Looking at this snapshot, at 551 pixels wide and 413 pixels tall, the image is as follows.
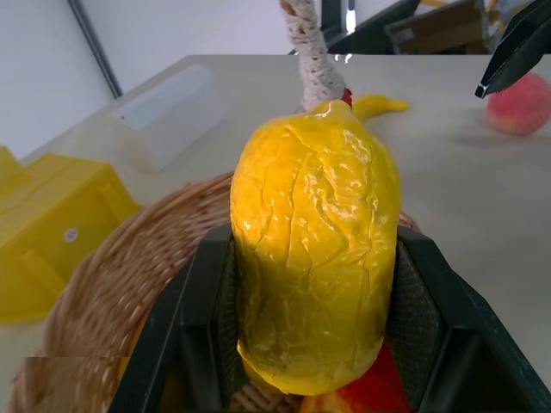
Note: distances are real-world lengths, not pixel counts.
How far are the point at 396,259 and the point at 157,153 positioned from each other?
0.424 metres

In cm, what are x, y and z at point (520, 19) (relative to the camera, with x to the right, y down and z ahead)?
(10.5, -8.1, 14.5)

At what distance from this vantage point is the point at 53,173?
341mm

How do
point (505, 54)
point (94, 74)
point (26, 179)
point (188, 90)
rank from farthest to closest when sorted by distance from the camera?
point (94, 74)
point (188, 90)
point (26, 179)
point (505, 54)

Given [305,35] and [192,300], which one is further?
[305,35]

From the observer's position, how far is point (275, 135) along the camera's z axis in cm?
8.1

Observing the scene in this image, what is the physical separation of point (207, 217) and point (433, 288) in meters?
0.205

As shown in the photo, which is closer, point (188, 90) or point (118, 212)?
point (118, 212)

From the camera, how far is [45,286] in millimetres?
297

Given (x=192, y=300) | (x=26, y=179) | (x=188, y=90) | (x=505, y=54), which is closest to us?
(x=192, y=300)

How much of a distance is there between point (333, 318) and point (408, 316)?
0.016m

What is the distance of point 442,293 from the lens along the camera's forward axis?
0.064 m

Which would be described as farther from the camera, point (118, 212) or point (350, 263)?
point (118, 212)

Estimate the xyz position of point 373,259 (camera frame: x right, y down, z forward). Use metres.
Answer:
(0.021, 0.011, 0.075)

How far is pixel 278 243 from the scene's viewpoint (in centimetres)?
7.6

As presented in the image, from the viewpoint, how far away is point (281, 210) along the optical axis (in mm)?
76

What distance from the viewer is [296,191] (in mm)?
76

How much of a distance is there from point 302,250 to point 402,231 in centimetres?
2.8

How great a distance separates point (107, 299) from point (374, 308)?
18.7 cm

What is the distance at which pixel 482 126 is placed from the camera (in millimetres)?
412

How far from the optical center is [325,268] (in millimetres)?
74

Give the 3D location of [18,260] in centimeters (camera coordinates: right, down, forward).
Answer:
(-21.1, 4.3, 27.6)

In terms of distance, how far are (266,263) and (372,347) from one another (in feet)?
0.107
